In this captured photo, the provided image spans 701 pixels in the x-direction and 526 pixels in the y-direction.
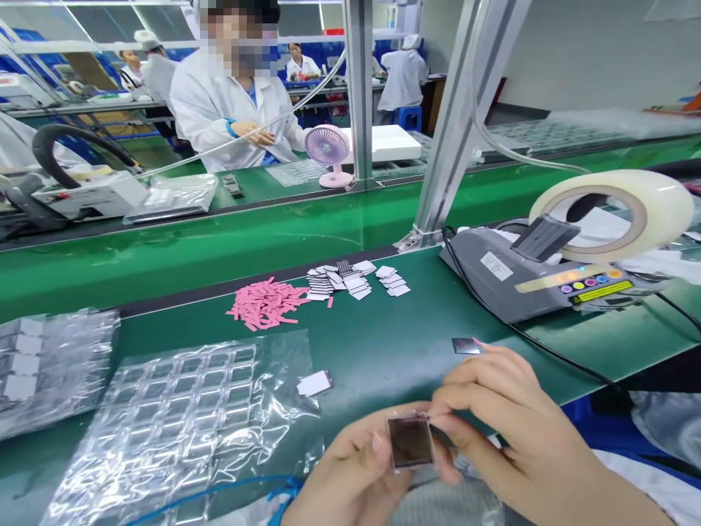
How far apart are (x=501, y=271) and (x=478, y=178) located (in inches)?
27.98

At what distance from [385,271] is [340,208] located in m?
0.511

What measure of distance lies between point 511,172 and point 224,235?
1121 millimetres

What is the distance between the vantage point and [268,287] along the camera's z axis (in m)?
0.414

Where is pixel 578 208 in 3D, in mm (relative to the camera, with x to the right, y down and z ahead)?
(358, -114, 343)

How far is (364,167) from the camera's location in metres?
0.632

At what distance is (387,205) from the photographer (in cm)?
72.2

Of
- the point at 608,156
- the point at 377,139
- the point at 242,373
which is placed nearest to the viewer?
the point at 242,373

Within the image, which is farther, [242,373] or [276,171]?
[276,171]

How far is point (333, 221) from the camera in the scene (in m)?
0.847

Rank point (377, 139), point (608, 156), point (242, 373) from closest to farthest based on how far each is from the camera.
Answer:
point (242, 373) < point (377, 139) < point (608, 156)

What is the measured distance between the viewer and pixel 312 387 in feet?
0.958

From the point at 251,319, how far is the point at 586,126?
1.578m

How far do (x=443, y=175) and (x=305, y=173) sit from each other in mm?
607

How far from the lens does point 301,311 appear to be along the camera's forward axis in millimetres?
385

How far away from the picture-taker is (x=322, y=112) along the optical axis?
4.353m

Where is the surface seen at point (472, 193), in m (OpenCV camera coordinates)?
(0.455, -0.348, 0.838)

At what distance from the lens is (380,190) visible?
2.281 ft

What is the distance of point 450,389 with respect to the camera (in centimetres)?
13.9

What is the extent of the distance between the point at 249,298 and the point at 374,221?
0.528m

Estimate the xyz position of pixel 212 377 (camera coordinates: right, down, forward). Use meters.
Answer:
(-0.183, 0.202, 0.317)
